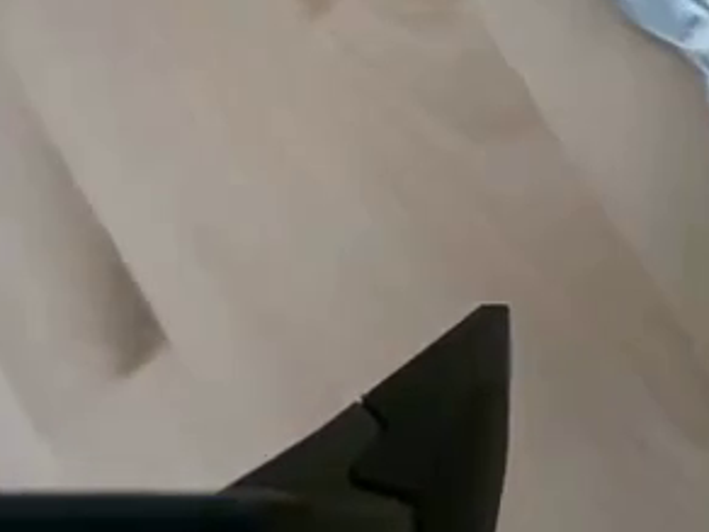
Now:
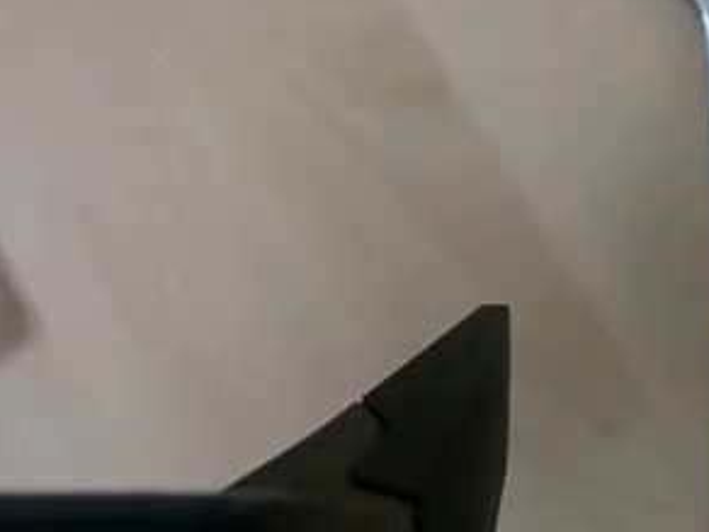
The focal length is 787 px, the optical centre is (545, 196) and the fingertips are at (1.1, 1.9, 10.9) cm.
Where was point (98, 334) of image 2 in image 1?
[217, 344]
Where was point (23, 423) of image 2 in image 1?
[154, 428]
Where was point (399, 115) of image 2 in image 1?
[489, 143]
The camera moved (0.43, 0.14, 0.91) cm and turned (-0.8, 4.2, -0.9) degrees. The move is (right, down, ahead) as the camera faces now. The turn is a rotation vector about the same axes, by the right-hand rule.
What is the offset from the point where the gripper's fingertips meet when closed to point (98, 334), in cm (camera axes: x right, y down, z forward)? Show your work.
Same point in image 1: (217, 344)
Lens distortion: small
Corrected for the turn = (217, 344) rotated by (0.8, -4.2, 0.9) degrees = (146, 332)
Parallax in x = 146 - 98 = 48 px
Pixels from centre = 146 - 545 = -399 px
Depth = (focal length * move right - pixels from centre * move ahead) / parallax = (787 * 0.43 - (-399) * 0.91) / 48 = (338.41 - (-363.09)) / 48 = 701.5 / 48 = 14.6 cm
Right of the camera = (x - centre x) * depth / focal length = (98 - 545) * 14.6 / 787 = -8.3 cm
Down from the camera = (y - centre y) * depth / focal length = (334 - 196) * 14.6 / 787 = 2.6 cm
From the fingertips = (right, down, depth) - fingertips = (-8.3, 2.6, 14.6) - (1.1, 1.9, 10.9) = (-9.4, 0.7, 3.7) cm
Between the fingers? no
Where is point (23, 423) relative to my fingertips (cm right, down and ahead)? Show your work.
Same point in image 1: (154, 428)
Lens distortion: small
Corrected for the turn = (154, 428) rotated by (0.8, -4.2, 0.9) degrees = (77, 418)
Parallax in x = 77 - 23 = 54 px
Pixels from centre = 77 - 545 = -468 px
Depth = (focal length * move right - pixels from centre * move ahead) / parallax = (787 * 0.43 - (-468) * 0.91) / 54 = (338.41 - (-425.88)) / 54 = 764.29 / 54 = 14.2 cm
Right of the camera: about -9.6 cm
Down from the camera: about 4.1 cm
From the fingertips = (right, down, depth) - fingertips = (-9.6, 4.1, 14.2) - (1.1, 1.9, 10.9) = (-10.7, 2.2, 3.3) cm
Between the fingers? no
